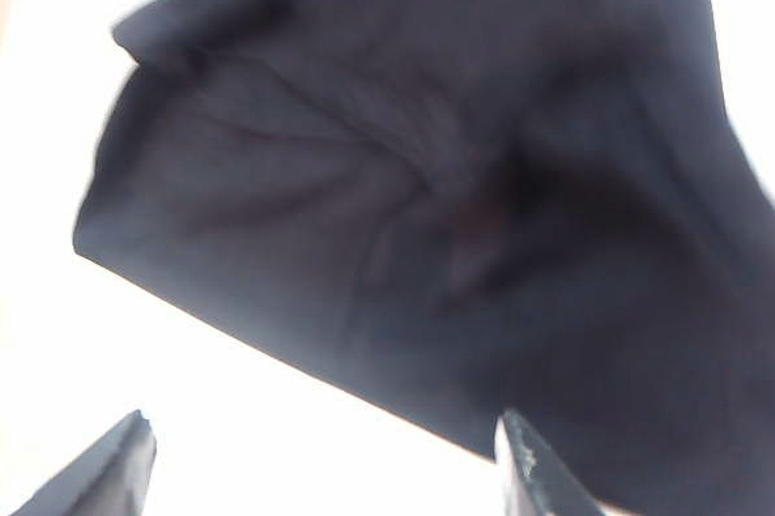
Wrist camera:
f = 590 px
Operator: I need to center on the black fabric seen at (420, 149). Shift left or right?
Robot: right
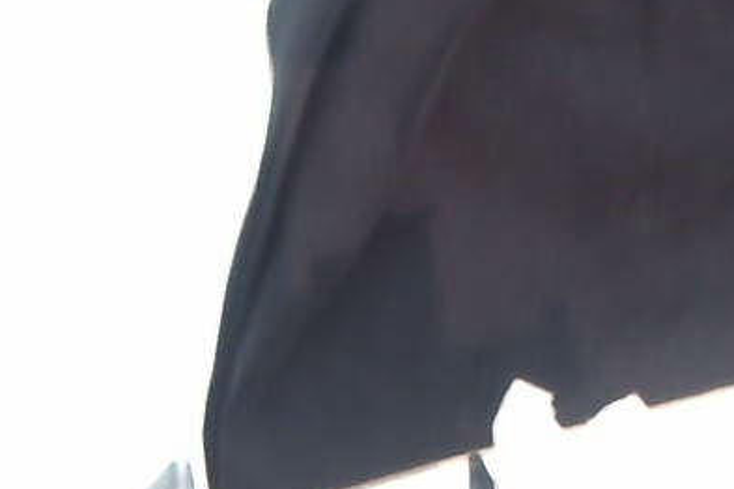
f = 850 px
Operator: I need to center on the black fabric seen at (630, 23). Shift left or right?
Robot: right
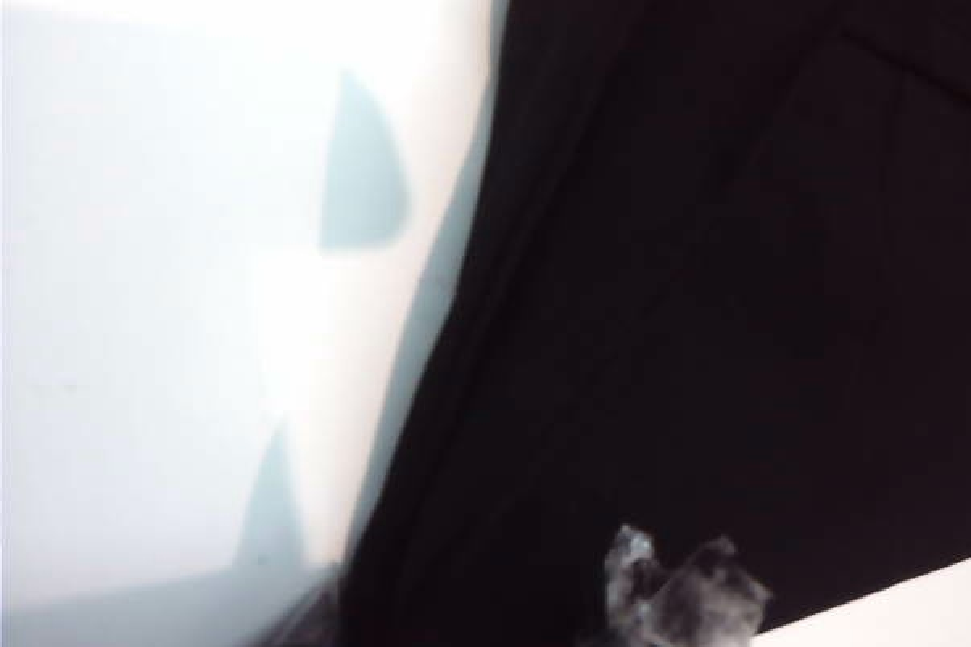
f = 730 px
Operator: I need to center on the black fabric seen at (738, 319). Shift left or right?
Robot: right
